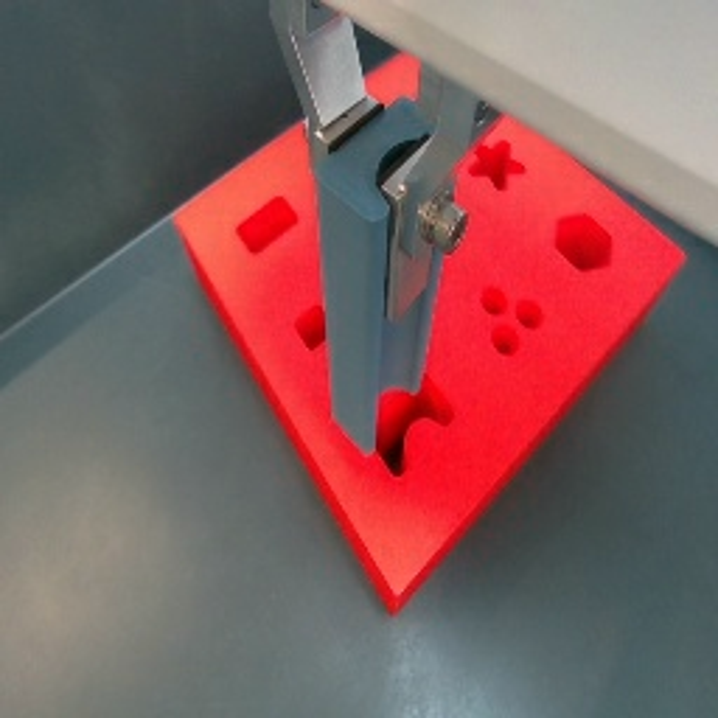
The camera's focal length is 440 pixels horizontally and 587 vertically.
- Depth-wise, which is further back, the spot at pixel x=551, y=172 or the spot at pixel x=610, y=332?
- The spot at pixel x=551, y=172
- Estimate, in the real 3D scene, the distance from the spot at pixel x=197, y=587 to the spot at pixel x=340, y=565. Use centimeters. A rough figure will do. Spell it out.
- Eight centimetres
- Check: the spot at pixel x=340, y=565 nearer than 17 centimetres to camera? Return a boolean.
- False
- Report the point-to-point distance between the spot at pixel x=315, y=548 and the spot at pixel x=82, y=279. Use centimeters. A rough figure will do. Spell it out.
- Twenty-four centimetres
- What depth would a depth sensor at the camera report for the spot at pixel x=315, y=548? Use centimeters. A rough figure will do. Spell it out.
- Twenty-five centimetres
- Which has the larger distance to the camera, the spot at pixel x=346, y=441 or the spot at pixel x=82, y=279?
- The spot at pixel x=82, y=279
